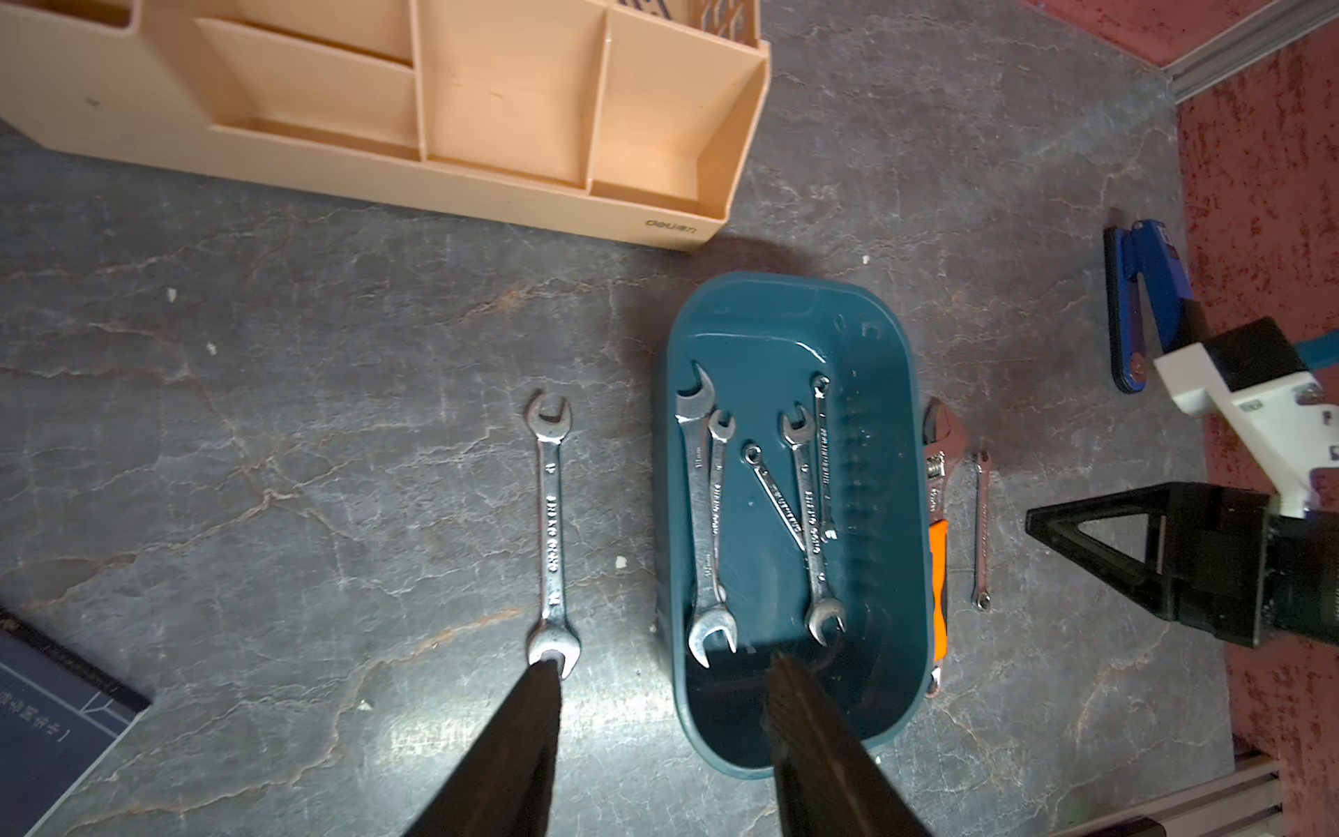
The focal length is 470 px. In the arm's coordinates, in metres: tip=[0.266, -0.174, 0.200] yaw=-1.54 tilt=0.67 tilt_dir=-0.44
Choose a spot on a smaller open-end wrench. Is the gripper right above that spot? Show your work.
Smaller open-end wrench: at (750, 451)
Going straight down, the gripper lands at: (553, 549)
Offset right in the picture ≈ 0.130 m
Offset up in the picture ≈ 0.054 m
Picture right, in the arm's axes = (cos(yaw), sin(yaw)) = (cos(-1.54), sin(-1.54)) = (0.031, -1.000)
Picture up, in the arm's axes = (-sin(yaw), cos(yaw)) = (1.000, 0.031)
Move = offset right × picture right + offset up × picture up = 0.130 × (0.031, -1.000) + 0.054 × (1.000, 0.031) = (0.058, -0.128) m
Goal = tip + move = (0.266, -0.174) + (0.058, -0.128) = (0.324, -0.302) m
Distance to move = √(0.058² + (-0.128)²) = 0.141 m
Lined up (within 0.02 m)? 0.141 ≥ 0.02, so no
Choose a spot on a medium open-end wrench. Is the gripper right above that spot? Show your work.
Medium open-end wrench: at (551, 637)
Going straight down, the gripper lands at: (553, 549)
Offset right in the picture ≈ 0.000 m
Offset up in the picture ≈ -0.045 m
Picture right, in the arm's axes = (cos(yaw), sin(yaw)) = (cos(-1.54), sin(-1.54)) = (0.031, -1.000)
Picture up, in the arm's axes = (-sin(yaw), cos(yaw)) = (1.000, 0.031)
Move = offset right × picture right + offset up × picture up = 0.000 × (0.031, -1.000) + (-0.045) × (1.000, 0.031) = (-0.045, -0.001) m
Goal = tip + move = (0.266, -0.174) + (-0.045, -0.001) = (0.221, -0.175) m
Distance to move = √((-0.045)² + (-0.001)²) = 0.045 m
Lined up (within 0.02 m)? 0.045 ≥ 0.02, so no
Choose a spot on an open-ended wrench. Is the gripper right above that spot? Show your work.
Open-ended wrench: at (694, 405)
Going straight down, the gripper lands at: (553, 549)
Offset right in the picture ≈ 0.088 m
Offset up in the picture ≈ 0.081 m
Picture right, in the arm's axes = (cos(yaw), sin(yaw)) = (cos(-1.54), sin(-1.54)) = (0.031, -1.000)
Picture up, in the arm's axes = (-sin(yaw), cos(yaw)) = (1.000, 0.031)
Move = offset right × picture right + offset up × picture up = 0.088 × (0.031, -1.000) + 0.081 × (1.000, 0.031) = (0.084, -0.085) m
Goal = tip + move = (0.266, -0.174) + (0.084, -0.085) = (0.350, -0.259) m
Distance to move = √(0.084² + (-0.085)²) = 0.120 m
Lined up (within 0.02 m)? 0.120 ≥ 0.02, so no
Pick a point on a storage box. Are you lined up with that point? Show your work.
Storage box: at (555, 114)
Going straight down, the gripper lands at: (553, 549)
Offset right in the picture ≈ -0.008 m
Offset up in the picture ≈ 0.227 m
Picture right, in the arm's axes = (cos(yaw), sin(yaw)) = (cos(-1.54), sin(-1.54)) = (0.031, -1.000)
Picture up, in the arm's axes = (-sin(yaw), cos(yaw)) = (1.000, 0.031)
Move = offset right × picture right + offset up × picture up = -0.008 × (0.031, -1.000) + 0.227 × (1.000, 0.031) = (0.227, 0.015) m
Goal = tip + move = (0.266, -0.174) + (0.227, 0.015) = (0.493, -0.159) m
Distance to move = √(0.227² + 0.015²) = 0.227 m
Lined up (within 0.02 m)? 0.227 ≥ 0.02, so no
